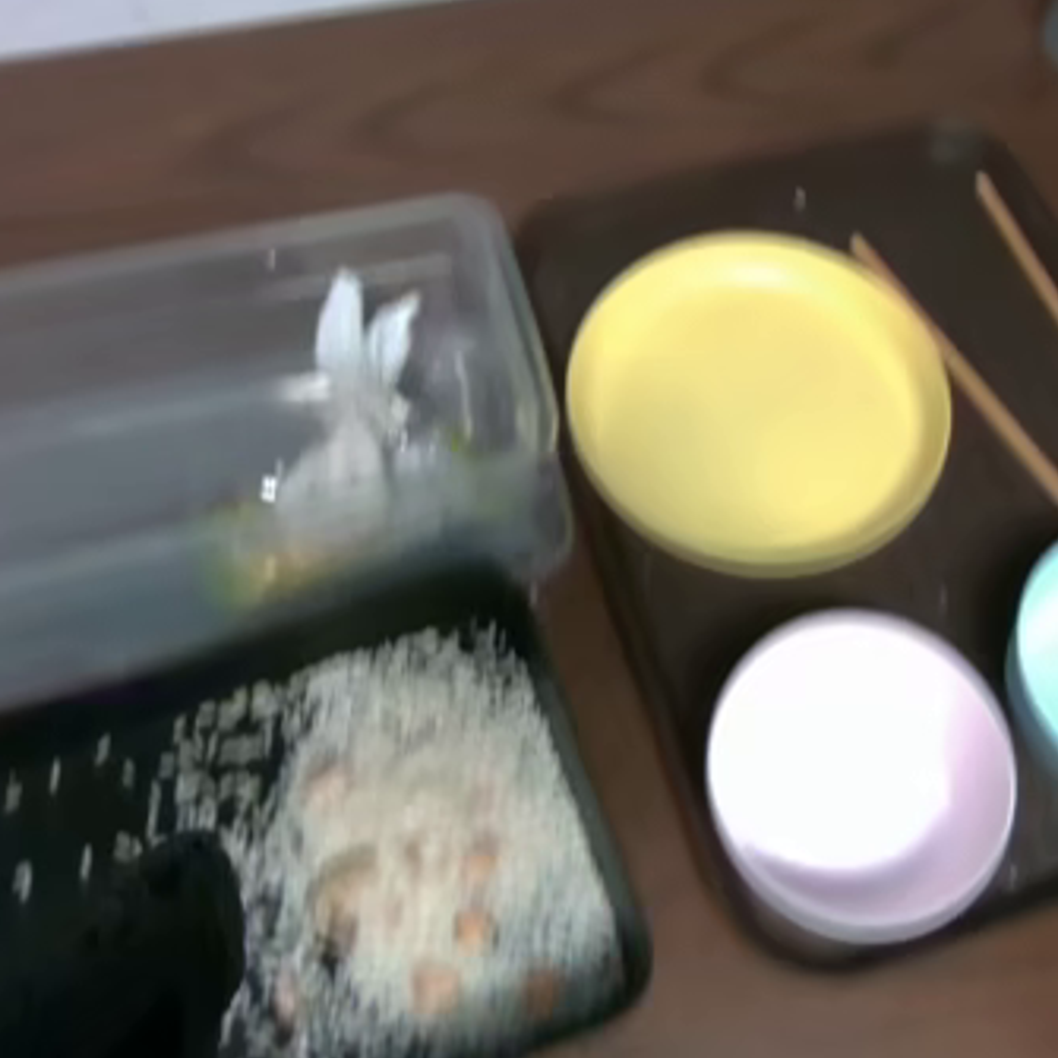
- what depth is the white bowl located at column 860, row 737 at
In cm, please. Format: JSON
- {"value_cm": 43.3}
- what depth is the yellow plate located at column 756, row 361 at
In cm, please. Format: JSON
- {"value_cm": 51.9}
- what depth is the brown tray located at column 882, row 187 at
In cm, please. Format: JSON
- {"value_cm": 57.5}
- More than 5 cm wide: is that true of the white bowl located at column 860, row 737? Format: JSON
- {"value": true}
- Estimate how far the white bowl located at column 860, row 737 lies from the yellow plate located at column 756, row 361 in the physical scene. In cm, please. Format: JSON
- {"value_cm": 19.5}
